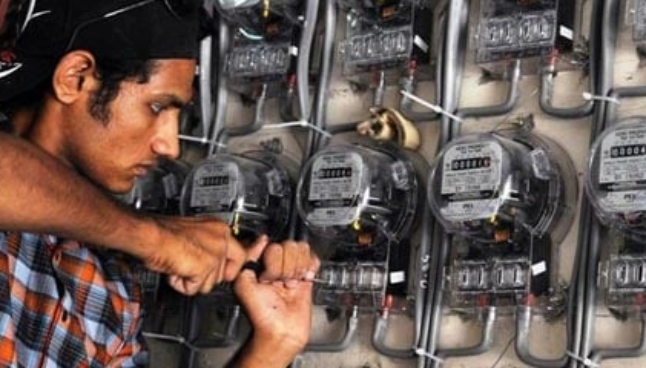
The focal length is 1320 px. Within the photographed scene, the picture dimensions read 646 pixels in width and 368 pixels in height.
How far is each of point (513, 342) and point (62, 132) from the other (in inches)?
26.0

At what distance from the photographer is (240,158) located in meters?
2.05

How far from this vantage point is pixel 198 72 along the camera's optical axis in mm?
2191

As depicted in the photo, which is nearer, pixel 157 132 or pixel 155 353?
pixel 157 132

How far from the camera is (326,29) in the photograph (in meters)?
2.05

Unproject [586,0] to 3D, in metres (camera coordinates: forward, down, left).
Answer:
(1.81, -0.25, -0.36)

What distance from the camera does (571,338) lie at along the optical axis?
5.54 feet

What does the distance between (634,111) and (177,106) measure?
1.98 feet

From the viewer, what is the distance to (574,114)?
177 centimetres

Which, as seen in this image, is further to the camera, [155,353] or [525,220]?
[155,353]

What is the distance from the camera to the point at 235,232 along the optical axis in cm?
200

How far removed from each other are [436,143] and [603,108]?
29 centimetres

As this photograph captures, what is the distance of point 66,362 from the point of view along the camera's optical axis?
5.55 feet

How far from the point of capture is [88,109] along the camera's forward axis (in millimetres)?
1682

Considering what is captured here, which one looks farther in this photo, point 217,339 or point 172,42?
point 217,339

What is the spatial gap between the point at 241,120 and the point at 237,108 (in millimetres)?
25

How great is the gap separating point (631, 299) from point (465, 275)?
247 millimetres

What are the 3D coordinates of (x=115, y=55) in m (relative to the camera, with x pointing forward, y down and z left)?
(1.67, -0.16, 0.26)

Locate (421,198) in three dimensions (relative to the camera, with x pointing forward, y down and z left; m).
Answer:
(1.90, 0.02, -0.14)

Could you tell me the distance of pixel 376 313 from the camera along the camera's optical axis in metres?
1.91

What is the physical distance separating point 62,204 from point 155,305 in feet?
2.52
